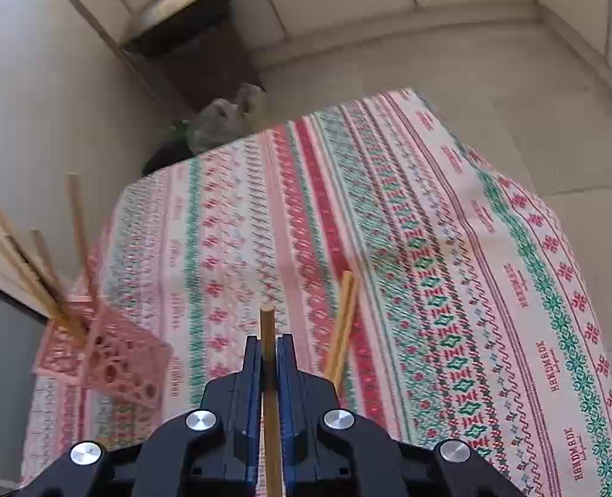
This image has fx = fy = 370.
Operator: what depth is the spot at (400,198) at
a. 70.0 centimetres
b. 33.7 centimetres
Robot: b
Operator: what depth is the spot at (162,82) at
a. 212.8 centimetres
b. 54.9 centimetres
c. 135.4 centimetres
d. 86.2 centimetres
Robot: d
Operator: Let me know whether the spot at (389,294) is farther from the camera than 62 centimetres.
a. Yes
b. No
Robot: b
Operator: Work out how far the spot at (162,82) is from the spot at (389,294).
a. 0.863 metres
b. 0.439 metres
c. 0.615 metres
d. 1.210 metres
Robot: a
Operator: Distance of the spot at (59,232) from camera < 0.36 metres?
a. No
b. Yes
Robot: a
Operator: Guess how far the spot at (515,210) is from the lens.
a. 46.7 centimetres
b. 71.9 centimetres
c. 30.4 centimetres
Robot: c
